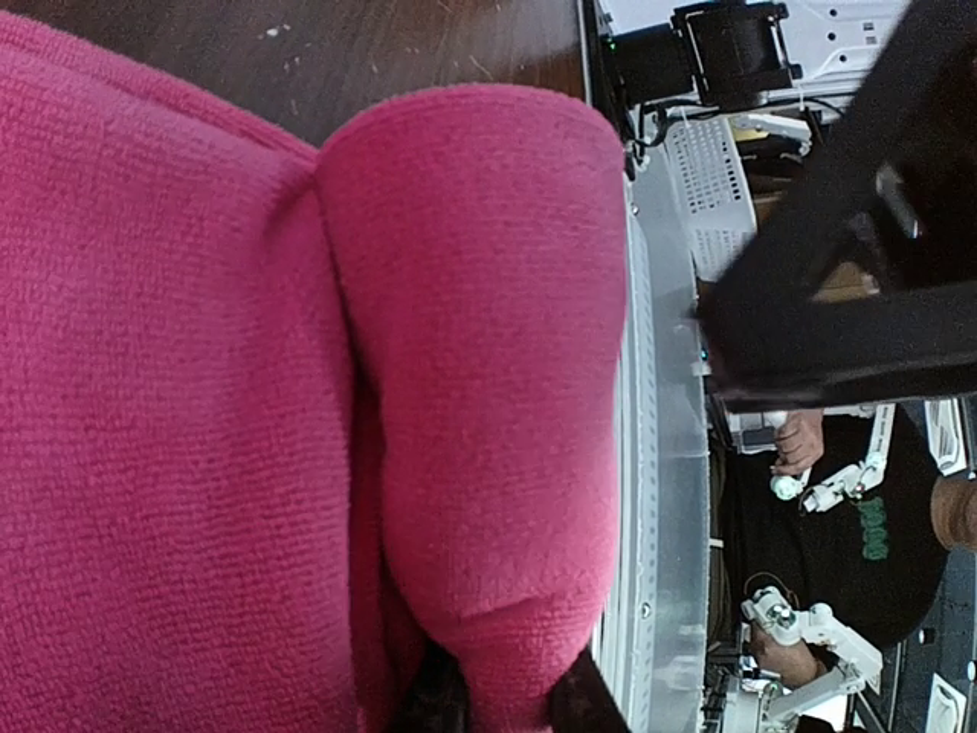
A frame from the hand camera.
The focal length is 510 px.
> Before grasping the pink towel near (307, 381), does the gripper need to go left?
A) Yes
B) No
A
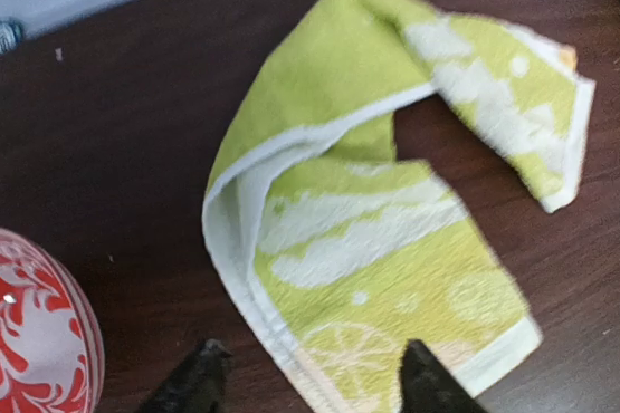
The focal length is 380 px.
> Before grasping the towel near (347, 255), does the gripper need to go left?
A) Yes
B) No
B
